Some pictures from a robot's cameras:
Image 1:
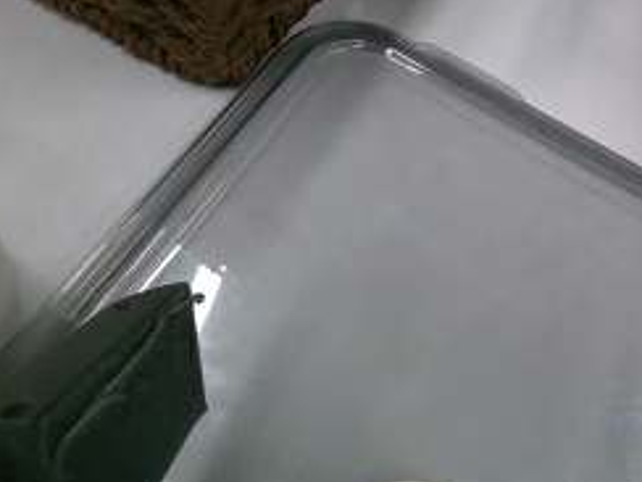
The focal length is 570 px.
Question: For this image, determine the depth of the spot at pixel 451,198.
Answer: Roughly 0.179 meters from the viewpoint.

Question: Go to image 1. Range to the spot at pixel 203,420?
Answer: The depth is 0.139 meters.

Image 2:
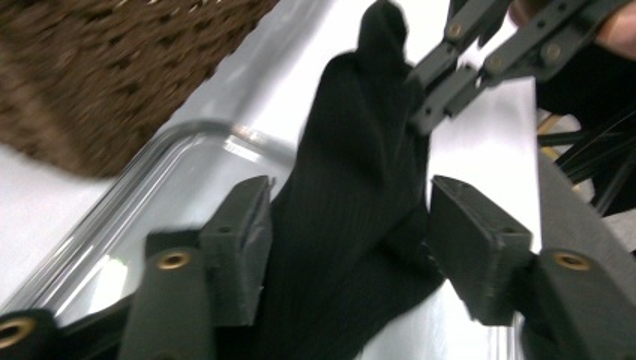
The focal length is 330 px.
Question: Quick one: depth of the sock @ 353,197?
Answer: It's about 0.131 meters away.

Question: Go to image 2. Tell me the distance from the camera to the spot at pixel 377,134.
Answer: Depth: 0.136 meters.

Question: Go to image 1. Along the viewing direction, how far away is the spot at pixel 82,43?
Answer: About 0.188 meters.

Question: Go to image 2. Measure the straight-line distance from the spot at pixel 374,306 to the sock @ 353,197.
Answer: Looks like 0.044 meters.

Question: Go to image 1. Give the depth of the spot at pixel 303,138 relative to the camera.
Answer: I'd say 0.182 meters.

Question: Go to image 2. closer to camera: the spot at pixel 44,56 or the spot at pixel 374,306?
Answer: The spot at pixel 44,56, by the look of it.

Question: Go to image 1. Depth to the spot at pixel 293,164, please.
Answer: The depth is 0.177 meters.

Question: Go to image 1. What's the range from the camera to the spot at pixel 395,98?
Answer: Around 0.195 meters.

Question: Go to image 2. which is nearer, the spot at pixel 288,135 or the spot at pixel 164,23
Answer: The spot at pixel 164,23, by the look of it.

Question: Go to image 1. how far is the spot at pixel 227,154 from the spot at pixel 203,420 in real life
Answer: I'd say 0.077 meters.

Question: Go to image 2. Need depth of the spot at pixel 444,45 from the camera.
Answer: That's 0.159 meters.

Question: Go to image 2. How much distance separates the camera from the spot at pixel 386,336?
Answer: Looks like 0.137 meters.

